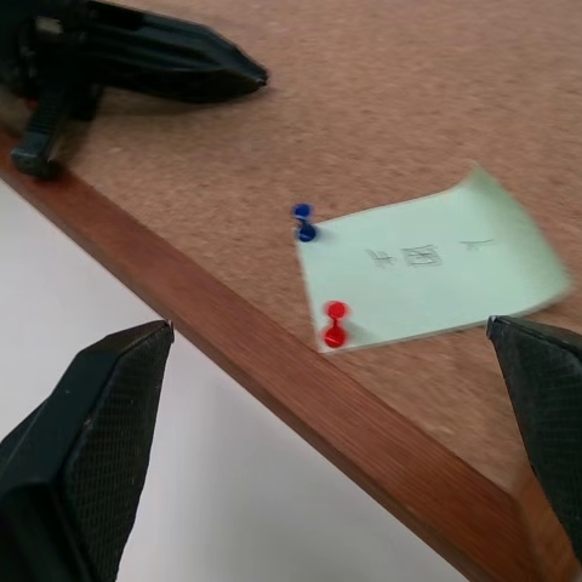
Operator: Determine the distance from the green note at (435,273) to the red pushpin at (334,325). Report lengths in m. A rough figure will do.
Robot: About 0.04 m
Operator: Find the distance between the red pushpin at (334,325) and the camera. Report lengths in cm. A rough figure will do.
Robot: About 14 cm
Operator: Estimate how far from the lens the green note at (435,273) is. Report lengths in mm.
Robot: About 149 mm
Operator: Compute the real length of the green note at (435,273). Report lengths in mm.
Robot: About 80 mm
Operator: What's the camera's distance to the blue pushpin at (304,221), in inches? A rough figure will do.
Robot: About 6 in
